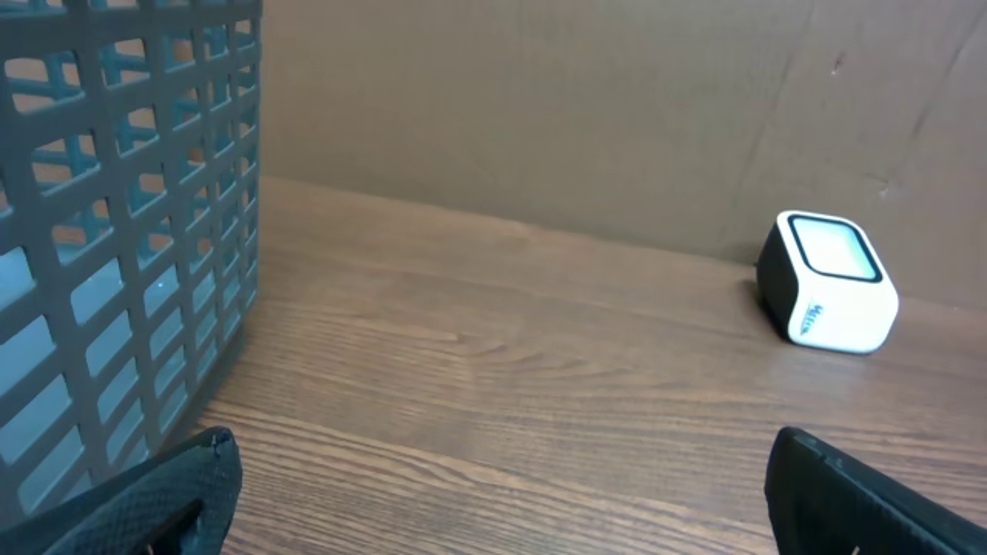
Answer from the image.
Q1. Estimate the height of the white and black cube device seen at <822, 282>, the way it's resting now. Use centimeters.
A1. 8.8

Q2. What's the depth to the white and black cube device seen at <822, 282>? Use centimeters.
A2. 44.2

